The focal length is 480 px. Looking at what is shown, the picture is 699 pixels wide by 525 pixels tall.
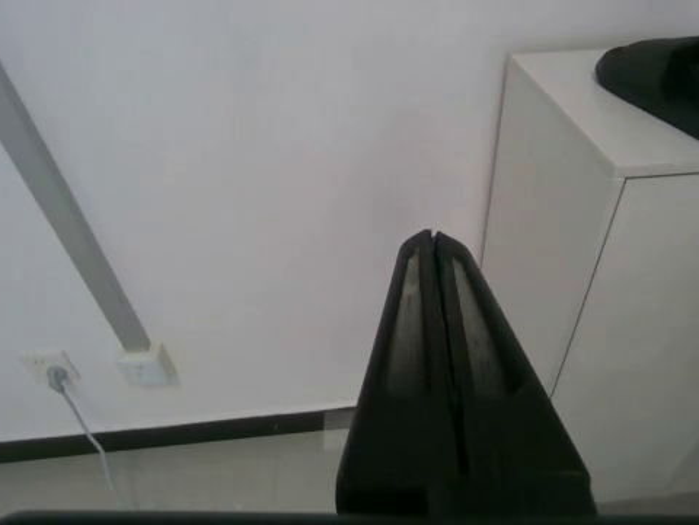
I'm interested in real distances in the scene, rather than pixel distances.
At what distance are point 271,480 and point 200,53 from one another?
0.726 m

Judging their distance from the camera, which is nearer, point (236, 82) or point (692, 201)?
point (692, 201)

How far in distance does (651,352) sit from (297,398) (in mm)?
623

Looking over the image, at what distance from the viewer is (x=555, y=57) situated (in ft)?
1.548

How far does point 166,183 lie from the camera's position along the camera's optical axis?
0.596 metres

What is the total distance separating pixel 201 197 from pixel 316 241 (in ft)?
0.506

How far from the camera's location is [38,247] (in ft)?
2.132

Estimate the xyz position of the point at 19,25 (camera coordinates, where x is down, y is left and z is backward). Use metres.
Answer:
(-0.226, 0.312, -0.491)

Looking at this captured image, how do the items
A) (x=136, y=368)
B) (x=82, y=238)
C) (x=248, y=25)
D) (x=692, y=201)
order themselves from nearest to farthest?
(x=692, y=201) < (x=248, y=25) < (x=82, y=238) < (x=136, y=368)

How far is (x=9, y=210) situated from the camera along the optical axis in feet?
2.015

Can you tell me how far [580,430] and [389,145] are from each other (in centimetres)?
39.8

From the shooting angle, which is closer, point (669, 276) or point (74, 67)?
point (669, 276)

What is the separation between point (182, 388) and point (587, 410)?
0.654 meters

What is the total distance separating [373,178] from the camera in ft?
1.968

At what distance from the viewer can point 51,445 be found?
0.939 m

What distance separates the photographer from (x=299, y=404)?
899 millimetres

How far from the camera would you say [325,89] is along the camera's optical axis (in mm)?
530

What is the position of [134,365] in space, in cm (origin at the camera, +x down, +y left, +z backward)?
(15.8, 32.7, -76.8)

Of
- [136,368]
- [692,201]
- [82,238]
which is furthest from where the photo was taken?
[136,368]

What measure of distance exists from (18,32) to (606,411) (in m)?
0.707

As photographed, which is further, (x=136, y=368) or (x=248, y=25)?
(x=136, y=368)

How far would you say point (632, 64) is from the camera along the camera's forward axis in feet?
1.275

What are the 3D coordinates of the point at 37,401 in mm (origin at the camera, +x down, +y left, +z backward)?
(236, 524, -858)
